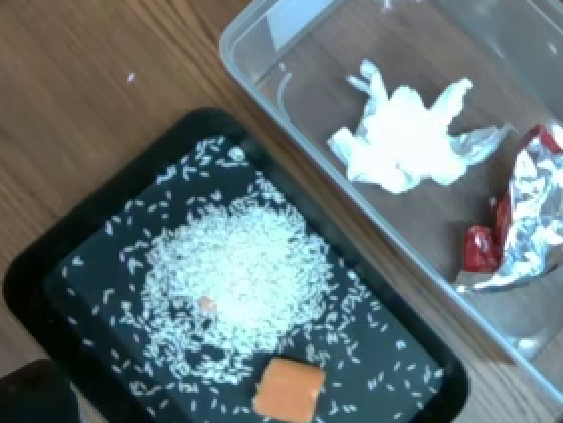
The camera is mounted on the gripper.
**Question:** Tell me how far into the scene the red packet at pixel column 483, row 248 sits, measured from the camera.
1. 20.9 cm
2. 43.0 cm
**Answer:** 2

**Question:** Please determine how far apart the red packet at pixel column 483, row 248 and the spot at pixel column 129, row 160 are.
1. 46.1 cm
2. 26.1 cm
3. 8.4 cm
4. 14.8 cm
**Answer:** 2

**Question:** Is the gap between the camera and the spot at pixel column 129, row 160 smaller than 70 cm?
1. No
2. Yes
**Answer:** 2

